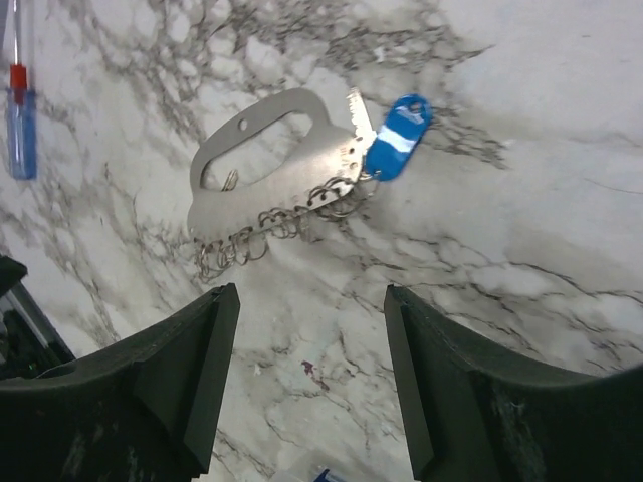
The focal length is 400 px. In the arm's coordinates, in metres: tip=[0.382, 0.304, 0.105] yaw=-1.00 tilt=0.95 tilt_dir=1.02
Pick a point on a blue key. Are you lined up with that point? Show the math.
Blue key: at (403, 130)
Spot straight below the gripper: (395, 270)
Error right in the image ≈ 0.007 m
Error up in the image ≈ 0.076 m
Image right, in the arm's axes = (cos(yaw), sin(yaw)) = (cos(-1.00), sin(-1.00)) = (0.540, -0.841)
Image up, in the arm's axes = (-sin(yaw), cos(yaw)) = (0.841, 0.540)
Move = error right × image right + error up × image up = 0.007 × (0.540, -0.841) + 0.076 × (0.841, 0.540) = (0.068, 0.035) m
Goal = tip + move = (0.382, 0.304) + (0.068, 0.035) = (0.450, 0.339) m
Length of the move = √(0.068² + 0.035²) = 0.076 m
Lined up (within 0.02 m)? 0.076 ≥ 0.02, so no
